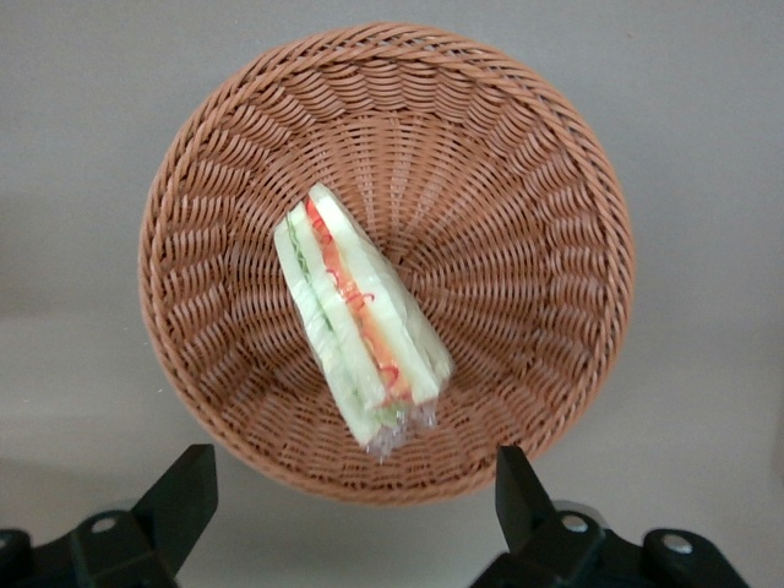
how far do my fingers have to go to hit the round reddish-brown wicker basket at (463, 164), each way
(in millimetres) Roughly is fine. Return JSON. Count right and up and forward as positive.

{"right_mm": 56, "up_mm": 114, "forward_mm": 157}

